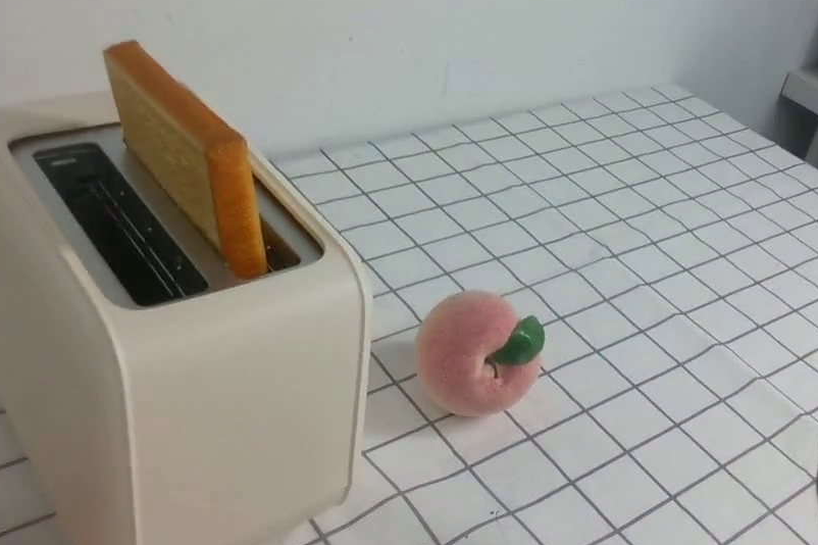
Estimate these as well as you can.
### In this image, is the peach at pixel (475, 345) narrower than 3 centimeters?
No

